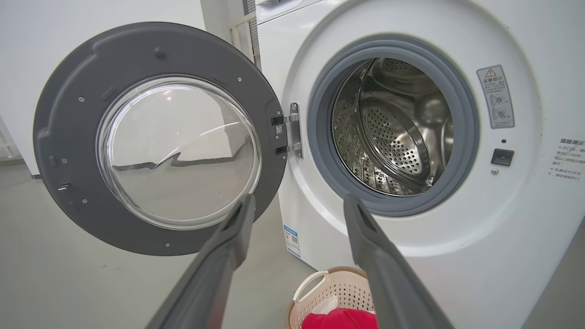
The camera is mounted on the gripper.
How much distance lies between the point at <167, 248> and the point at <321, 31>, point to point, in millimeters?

552 mm

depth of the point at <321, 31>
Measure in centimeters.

43.1 cm

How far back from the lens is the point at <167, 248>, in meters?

0.490 m

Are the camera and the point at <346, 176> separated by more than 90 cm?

no

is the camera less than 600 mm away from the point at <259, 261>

no

